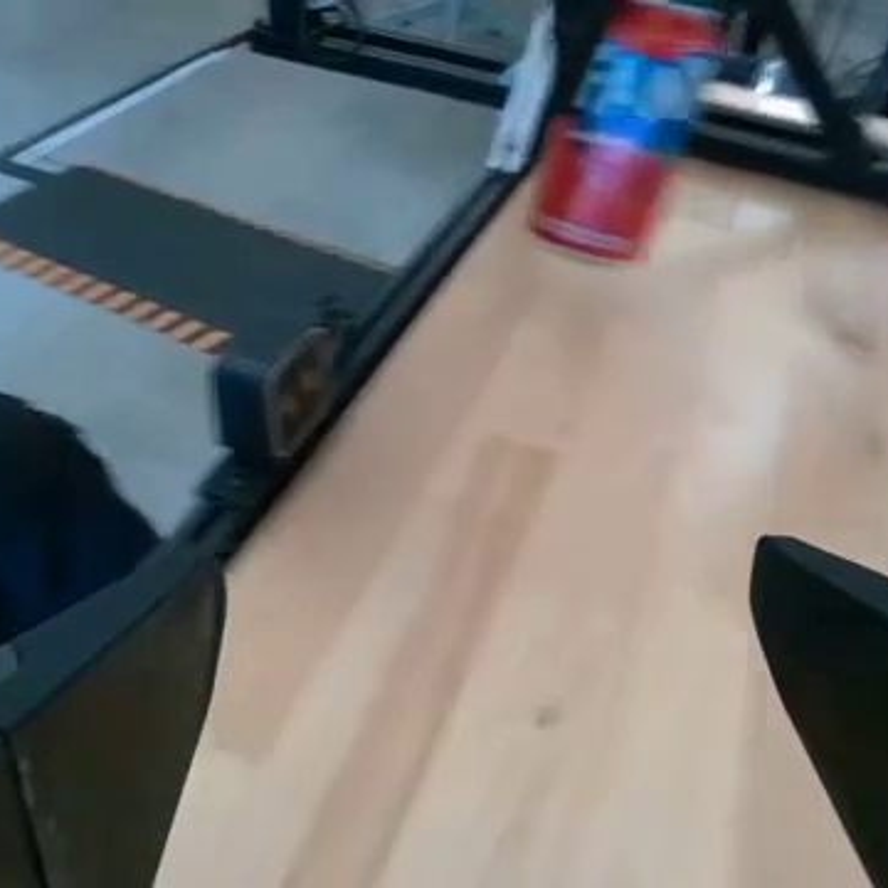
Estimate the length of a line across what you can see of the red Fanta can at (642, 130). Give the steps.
Actual span ≈ 6.0 cm
Edge pixels: (575, 104), (681, 145)
Span in the image = √((681 - 575)² + (145 - 104)²) = 114 px
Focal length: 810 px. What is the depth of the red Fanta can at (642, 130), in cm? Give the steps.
Depth = focal length · actual span / span in the image = 810 · 6.0 / 114 = 42.6 cm
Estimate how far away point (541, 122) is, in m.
0.59
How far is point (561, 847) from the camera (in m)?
0.24
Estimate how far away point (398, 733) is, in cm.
25.9
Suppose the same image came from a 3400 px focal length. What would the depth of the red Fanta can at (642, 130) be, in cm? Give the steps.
Depth = focal length · actual span / span in the image = 3400 · 6.0 / 114 = 178.9 cm
